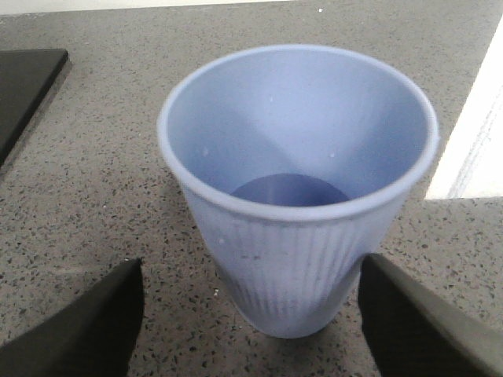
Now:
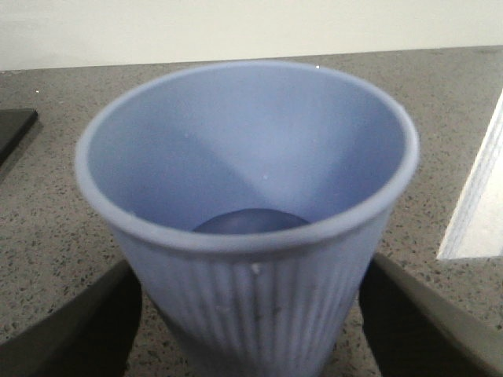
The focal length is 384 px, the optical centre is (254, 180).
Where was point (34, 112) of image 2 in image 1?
[65, 53]
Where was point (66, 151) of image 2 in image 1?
[97, 86]
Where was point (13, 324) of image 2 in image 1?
[77, 215]
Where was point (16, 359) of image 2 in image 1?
on the gripper
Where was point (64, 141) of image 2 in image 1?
[95, 78]
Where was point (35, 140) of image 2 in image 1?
[69, 76]
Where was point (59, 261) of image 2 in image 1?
[105, 172]
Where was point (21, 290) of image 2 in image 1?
[79, 192]
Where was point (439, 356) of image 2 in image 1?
on the gripper
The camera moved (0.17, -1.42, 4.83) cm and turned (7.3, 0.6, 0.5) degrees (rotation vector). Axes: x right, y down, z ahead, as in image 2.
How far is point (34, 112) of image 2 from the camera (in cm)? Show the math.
Match in image 1: (65, 53)
Lens distortion: small
Corrected for the turn = (65, 53) rotated by (-7.3, -0.6, -0.5) degrees = (65, 106)
Parallax in x = 65 − 34 = 31 px
Pixels from centre = 65 − 254 = -189 px
Depth = (focal length × move right − pixels from centre × move ahead) ÷ parallax = (384 × 0.17 − (-189) × 4.83) ÷ 31 = (65.28 − (-912.87)) ÷ 31 = 978.15 ÷ 31 = 31.6 cm
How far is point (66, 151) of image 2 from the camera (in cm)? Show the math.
Match in image 1: (97, 86)
Lens distortion: small
Corrected for the turn = (97, 86) rotated by (-7.3, -0.6, -0.5) degrees = (95, 138)
Parallax in x = 95 − 66 = 29 px
Pixels from centre = 95 − 254 = -159 px
Depth = (focal length × move right − pixels from centre × move ahead) ÷ parallax = (384 × 0.17 − (-159) × 4.83) ÷ 29 = (65.28 − (-767.97)) ÷ 29 = 833.25 ÷ 29 = 28.7 cm
